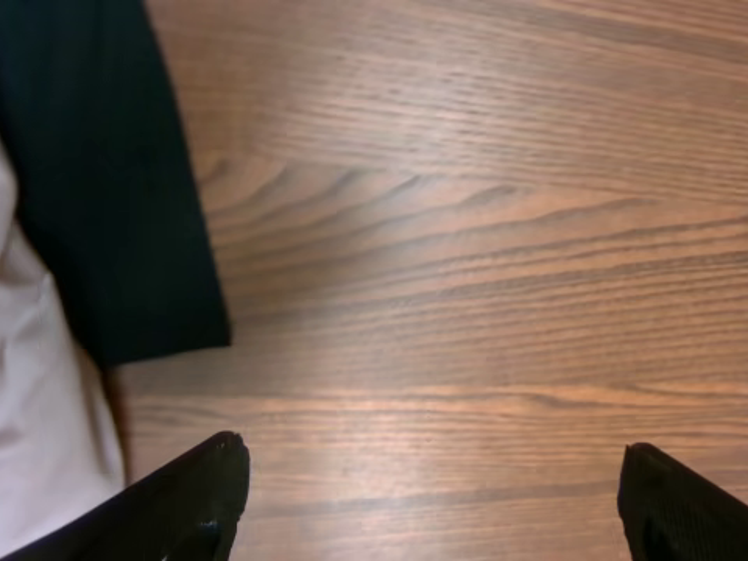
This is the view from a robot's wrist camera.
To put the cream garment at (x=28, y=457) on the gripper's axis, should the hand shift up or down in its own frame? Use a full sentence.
To aim directly at the cream garment at (x=28, y=457), the end effector must shift, in its own frame, down.
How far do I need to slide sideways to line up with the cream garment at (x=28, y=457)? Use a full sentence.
Centering the tool tip on the cream garment at (x=28, y=457) calls for a sideways translation of 0.176 meters to the left.
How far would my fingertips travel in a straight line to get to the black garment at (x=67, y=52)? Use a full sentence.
Measured from the fingertips, the black garment at (x=67, y=52) is 0.216 meters away.
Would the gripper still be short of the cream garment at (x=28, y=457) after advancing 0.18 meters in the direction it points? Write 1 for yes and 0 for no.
0
